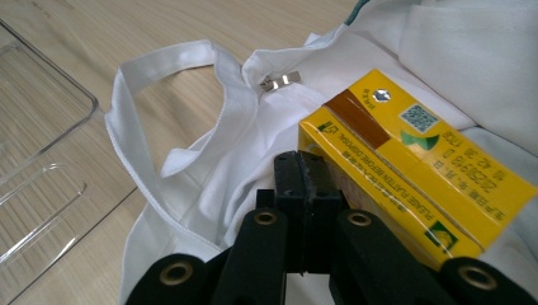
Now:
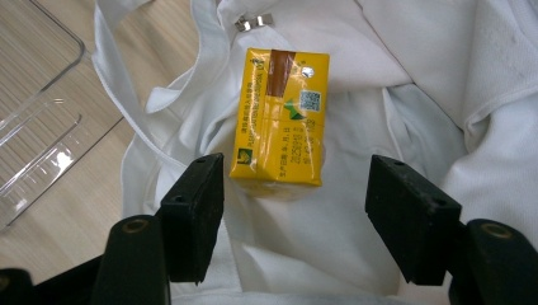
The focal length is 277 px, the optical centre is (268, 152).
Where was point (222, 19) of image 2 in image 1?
[248, 78]
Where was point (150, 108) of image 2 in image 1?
[166, 171]
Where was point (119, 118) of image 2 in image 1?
[132, 189]
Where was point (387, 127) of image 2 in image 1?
hidden
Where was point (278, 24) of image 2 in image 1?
[306, 81]
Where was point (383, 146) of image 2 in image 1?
hidden
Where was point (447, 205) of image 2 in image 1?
on the gripper
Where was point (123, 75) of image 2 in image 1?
[138, 135]
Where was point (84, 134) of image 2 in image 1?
[91, 209]
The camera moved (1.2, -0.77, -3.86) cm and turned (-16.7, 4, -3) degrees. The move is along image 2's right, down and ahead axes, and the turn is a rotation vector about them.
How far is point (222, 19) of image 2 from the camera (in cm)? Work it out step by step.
Same point in image 1: (248, 78)
Lens distortion: small
Without the rotation = (248, 78) rotated by (16.7, -4, 3) degrees = (231, -22)
Disparity in y = -22 - 19 = -41 px
Pixels from centre = -22 - 152 = -174 px
Depth = (focal length * move down - pixels from centre * move ahead) / disparity = (277 * (-0.77) - (-174) * (-3.86)) / (-41) = (-213.29 - 671.64) / (-41) = -884.93 / (-41) = 21.6 cm
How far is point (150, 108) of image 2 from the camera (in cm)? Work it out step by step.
Same point in image 1: (166, 171)
Lens distortion: small
Without the rotation = (166, 171) rotated by (16.7, -4, 3) degrees = (142, 82)
Disparity in y = 82 - 108 = -26 px
Pixels from centre = 82 - 152 = -70 px
Depth = (focal length * move down - pixels from centre * move ahead) / disparity = (277 * (-0.77) - (-70) * (-3.86)) / (-26) = (-213.29 - 270.2) / (-26) = -483.49 / (-26) = 18.6 cm
